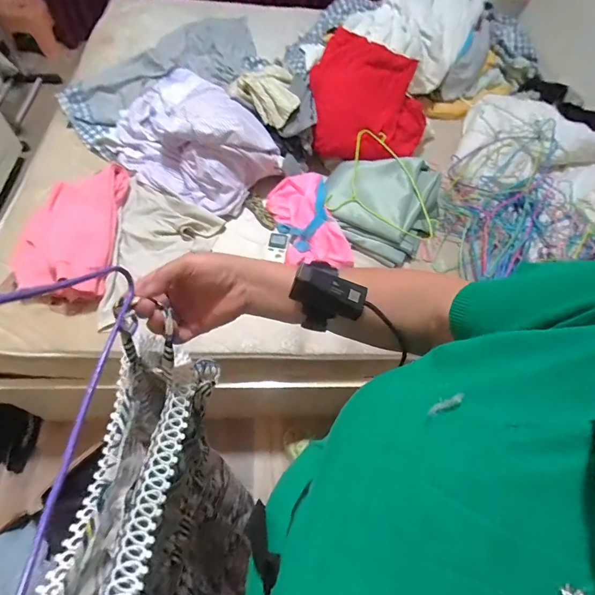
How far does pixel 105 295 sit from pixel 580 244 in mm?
1348

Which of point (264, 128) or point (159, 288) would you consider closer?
point (159, 288)

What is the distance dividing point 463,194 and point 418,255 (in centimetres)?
26.1

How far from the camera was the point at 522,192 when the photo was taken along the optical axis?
1.20 metres

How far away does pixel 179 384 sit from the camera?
0.43m

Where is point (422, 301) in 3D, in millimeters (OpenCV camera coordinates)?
(125, 4, 386)

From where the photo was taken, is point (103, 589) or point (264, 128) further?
point (264, 128)

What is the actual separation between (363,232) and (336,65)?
23.24 inches

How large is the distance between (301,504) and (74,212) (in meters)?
1.00

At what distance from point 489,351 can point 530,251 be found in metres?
1.08

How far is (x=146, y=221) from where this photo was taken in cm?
110.0

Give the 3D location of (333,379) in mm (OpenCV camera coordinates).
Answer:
(98, 222, 1042)

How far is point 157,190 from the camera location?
1.16 m

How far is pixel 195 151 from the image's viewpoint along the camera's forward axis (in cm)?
111.7

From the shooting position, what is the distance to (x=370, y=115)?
4.095ft

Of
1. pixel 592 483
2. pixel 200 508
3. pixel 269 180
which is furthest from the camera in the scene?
pixel 269 180

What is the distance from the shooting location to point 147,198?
1149 millimetres

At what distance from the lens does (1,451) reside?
1207 millimetres

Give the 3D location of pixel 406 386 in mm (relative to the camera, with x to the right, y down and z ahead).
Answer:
(76, 62, 270)

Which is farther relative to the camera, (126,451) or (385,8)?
(385,8)

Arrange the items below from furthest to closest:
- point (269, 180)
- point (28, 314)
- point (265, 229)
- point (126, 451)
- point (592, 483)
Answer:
point (269, 180) > point (265, 229) > point (28, 314) > point (126, 451) > point (592, 483)

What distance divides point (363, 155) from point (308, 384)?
777mm

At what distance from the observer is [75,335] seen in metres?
0.94
